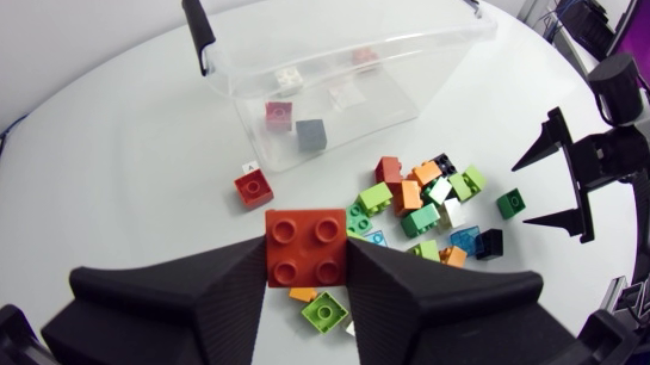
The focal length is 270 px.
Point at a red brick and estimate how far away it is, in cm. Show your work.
Location: (307, 247)
Opposite edges: (304, 210), (307, 288)
Size in pixels = √((307 - 304)² + (288 - 210)²) = 78 px
True size ≈ 3.0 cm
Distance = focal length · true size / size in pixels = 270 · 3.0 / 78 = 10.4 cm
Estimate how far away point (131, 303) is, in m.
0.039
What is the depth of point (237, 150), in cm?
32.2
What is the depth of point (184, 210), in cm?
28.6
